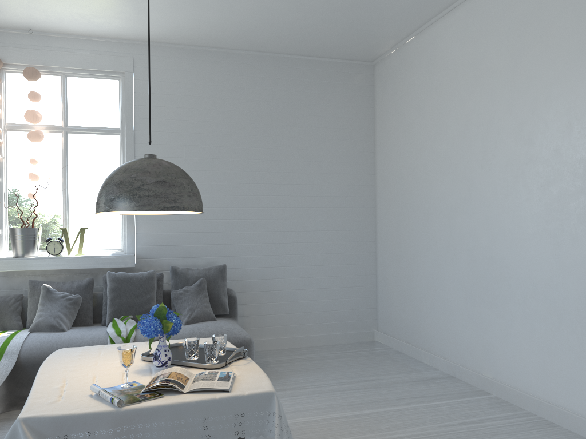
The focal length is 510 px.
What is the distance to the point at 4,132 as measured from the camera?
5504mm

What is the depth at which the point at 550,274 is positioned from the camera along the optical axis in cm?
387

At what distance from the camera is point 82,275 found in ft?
18.7

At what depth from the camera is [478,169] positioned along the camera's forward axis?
4.68 meters

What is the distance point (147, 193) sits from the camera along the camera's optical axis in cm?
259

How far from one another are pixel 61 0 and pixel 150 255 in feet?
9.04

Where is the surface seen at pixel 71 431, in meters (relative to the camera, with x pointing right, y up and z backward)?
(-0.94, -0.86, -2.15)

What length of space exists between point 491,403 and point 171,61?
494cm

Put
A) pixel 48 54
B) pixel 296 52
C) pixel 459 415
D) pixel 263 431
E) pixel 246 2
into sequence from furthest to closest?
pixel 296 52 > pixel 48 54 > pixel 246 2 > pixel 459 415 > pixel 263 431

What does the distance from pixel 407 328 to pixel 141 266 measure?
318cm

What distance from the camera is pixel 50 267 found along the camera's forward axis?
533 centimetres

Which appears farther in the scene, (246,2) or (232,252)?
(232,252)

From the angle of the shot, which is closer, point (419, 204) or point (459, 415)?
point (459, 415)

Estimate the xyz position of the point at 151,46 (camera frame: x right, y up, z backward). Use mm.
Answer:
(-1650, 2125, -5913)

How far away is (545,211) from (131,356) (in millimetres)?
3183

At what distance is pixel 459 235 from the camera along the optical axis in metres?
4.97

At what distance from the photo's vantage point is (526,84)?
4088 millimetres

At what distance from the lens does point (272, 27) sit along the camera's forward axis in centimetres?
551

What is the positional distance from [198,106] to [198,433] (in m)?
4.53

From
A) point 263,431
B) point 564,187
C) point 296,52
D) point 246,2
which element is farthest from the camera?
point 296,52

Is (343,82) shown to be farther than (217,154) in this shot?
Yes

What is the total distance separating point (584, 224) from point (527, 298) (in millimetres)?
815

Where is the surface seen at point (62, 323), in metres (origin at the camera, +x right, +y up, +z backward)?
(-2.19, -0.90, -4.82)
